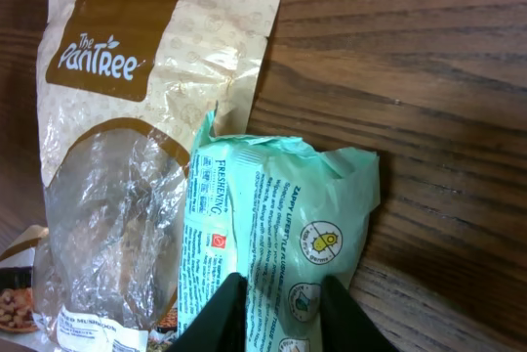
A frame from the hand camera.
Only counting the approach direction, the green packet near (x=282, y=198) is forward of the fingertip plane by 11 mm.
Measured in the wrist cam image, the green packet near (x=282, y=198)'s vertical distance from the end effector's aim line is 25 mm up.
